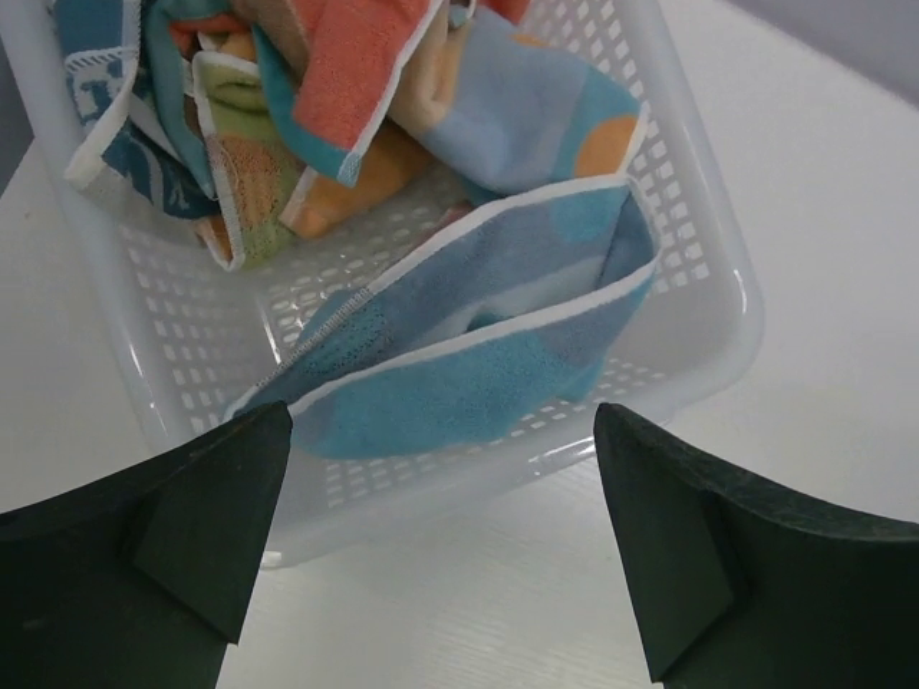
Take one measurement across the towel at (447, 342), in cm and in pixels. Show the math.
Actual size ≈ 8.3 cm
Endpoints: (406, 257), (494, 438)
Size in the image = √((494 − 406)² + (438 − 257)²) = 201 px
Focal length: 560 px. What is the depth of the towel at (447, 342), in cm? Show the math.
Depth = focal length × actual size ÷ size in the image = 560 × 8.3 ÷ 201 = 23.1 cm
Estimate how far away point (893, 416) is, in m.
0.380
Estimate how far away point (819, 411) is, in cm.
37.0
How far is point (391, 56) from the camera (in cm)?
21.8
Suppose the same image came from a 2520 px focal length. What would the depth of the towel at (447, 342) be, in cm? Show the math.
Depth = focal length × actual size ÷ size in the image = 2520 × 8.3 ÷ 201 = 104.1 cm
